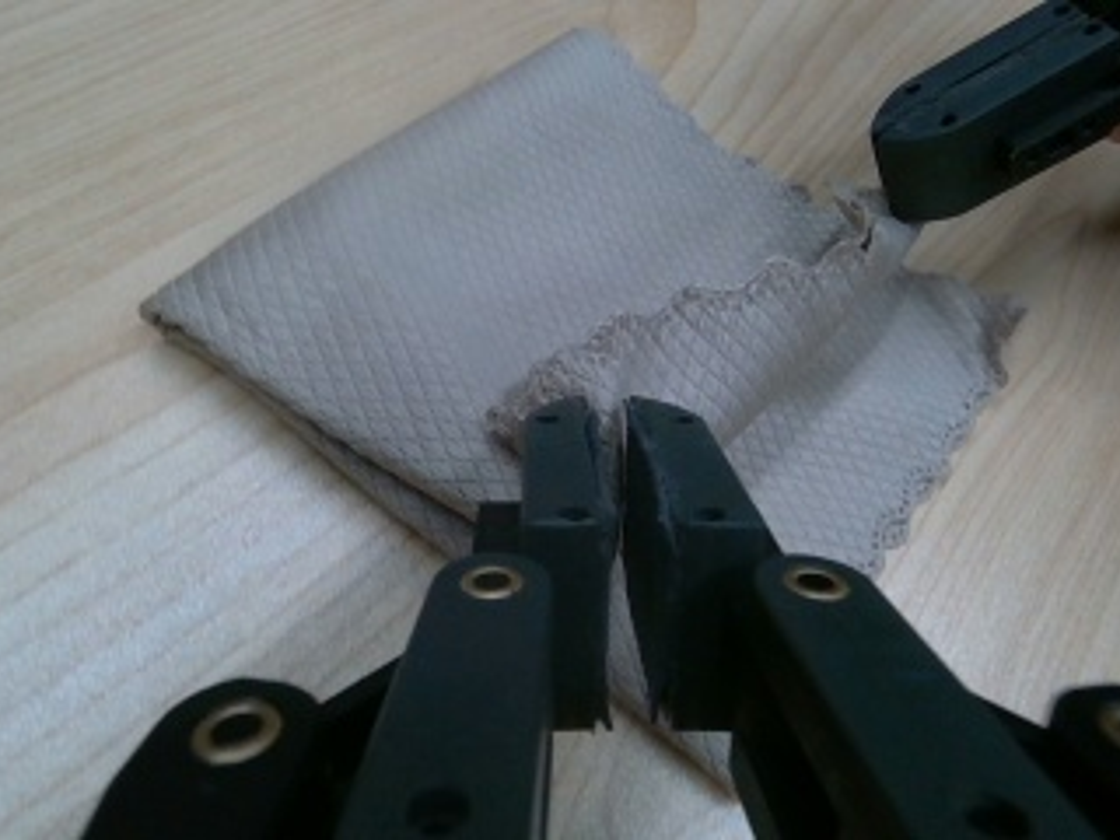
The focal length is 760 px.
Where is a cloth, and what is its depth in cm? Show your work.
Position in the image: (544, 253)
Endpoints: (367, 156), (888, 546)
Size in the image = sqrt((888 - 367)**2 + (546 - 156)**2) = 651 px
True size ~ 11.9 cm
Distance = focal length * true size / size in the image = 760 * 11.9 / 651 = 13.9 cm
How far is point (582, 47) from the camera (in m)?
0.181
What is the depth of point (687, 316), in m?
0.112
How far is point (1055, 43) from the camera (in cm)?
13.7
